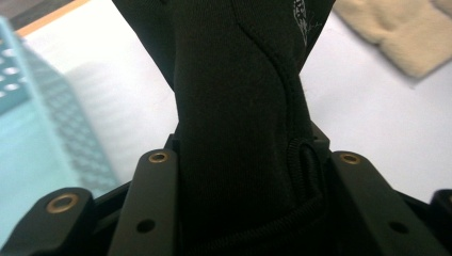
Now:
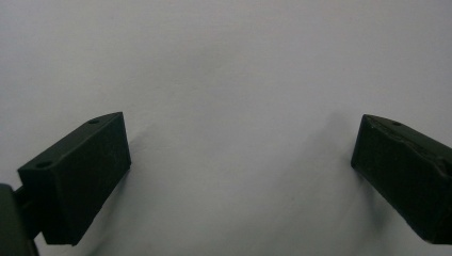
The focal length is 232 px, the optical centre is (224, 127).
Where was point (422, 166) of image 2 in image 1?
on the gripper
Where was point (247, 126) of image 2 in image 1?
out of view
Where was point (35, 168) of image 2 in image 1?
on the gripper
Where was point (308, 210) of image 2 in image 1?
out of view
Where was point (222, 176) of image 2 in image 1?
out of view
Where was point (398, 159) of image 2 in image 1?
on the gripper
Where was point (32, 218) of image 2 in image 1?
on the gripper
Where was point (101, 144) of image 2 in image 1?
on the gripper
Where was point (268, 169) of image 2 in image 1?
out of view
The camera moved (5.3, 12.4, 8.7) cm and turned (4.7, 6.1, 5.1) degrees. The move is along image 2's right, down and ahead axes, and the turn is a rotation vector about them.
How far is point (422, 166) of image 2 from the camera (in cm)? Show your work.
Same point in image 1: it moves with the camera, so can't triangulate
Estimated depth ≈ 5.9 cm
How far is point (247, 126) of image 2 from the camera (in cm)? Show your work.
Same point in image 1: out of view, so can't triangulate
Estimated depth ≈ 10.5 cm
